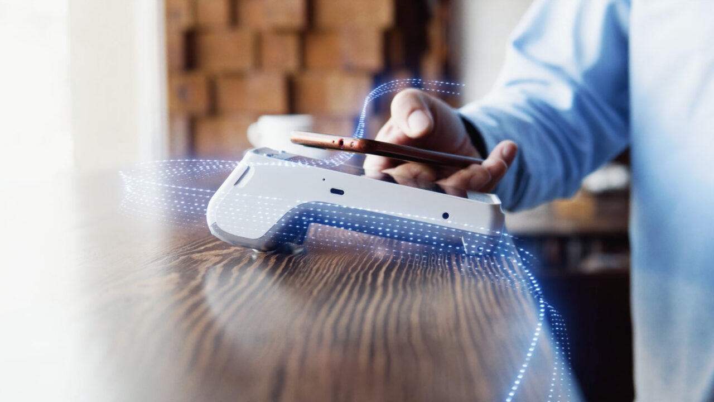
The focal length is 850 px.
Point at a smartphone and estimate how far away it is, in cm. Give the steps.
Pixel: (381, 149)
Opposite edges: (290, 135), (482, 161)
Span in pixels = sqrt((482 - 290)^2 + (161 - 135)^2) = 194 px
Actual span ≈ 12.0 cm
Depth = focal length * actual span / span in pixels = 850 * 12.0 / 194 = 52.6 cm
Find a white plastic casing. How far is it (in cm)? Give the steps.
Pixel: (341, 204)
Opposite edges: (213, 197), (502, 219)
Span in pixels = sqrt((502 - 213)^2 + (219 - 197)^2) = 290 px
Actual span ≈ 17.5 cm
Depth = focal length * actual span / span in pixels = 850 * 17.5 / 290 = 51.3 cm
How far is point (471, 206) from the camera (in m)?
0.511
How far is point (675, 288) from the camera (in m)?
0.706
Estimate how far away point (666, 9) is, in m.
0.714
